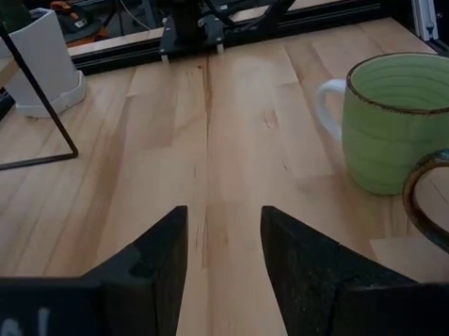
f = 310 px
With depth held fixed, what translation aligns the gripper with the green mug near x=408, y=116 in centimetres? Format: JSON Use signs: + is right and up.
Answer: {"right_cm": 13.1, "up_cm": 1.9}
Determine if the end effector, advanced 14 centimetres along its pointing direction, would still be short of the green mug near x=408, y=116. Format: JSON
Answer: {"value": false}
